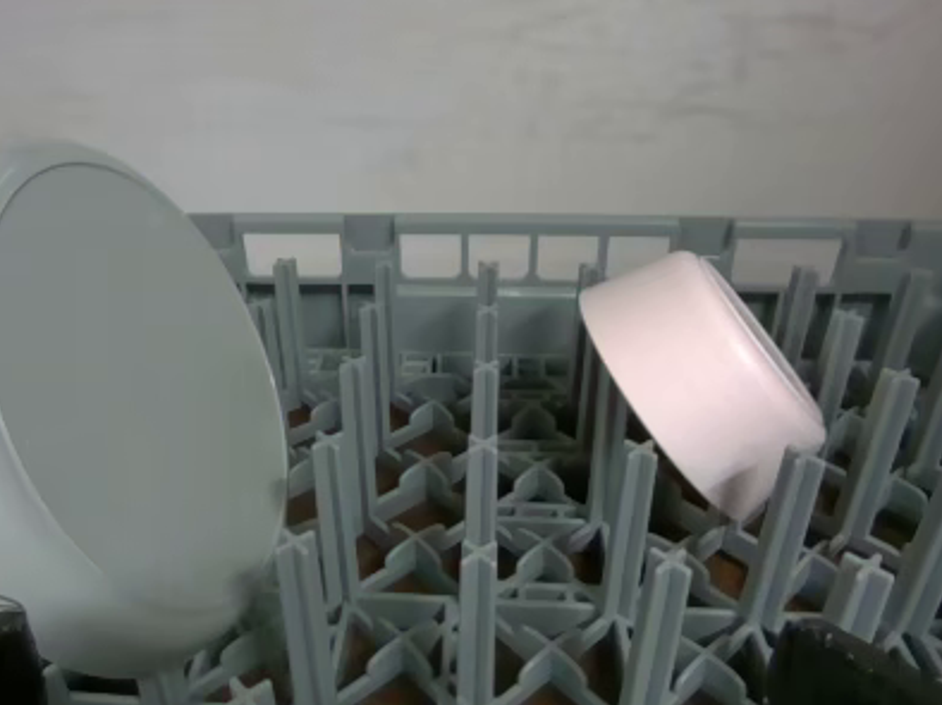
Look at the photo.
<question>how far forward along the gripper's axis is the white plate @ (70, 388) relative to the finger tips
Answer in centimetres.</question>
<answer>12.5 cm forward.</answer>
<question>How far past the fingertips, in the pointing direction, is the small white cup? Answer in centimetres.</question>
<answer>19.2 cm from the fingertips.</answer>
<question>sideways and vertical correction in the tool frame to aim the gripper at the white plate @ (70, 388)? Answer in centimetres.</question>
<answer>Go 9.6 cm left and 2.5 cm down.</answer>
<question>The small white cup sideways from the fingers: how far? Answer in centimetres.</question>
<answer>That's 11.2 cm right.</answer>
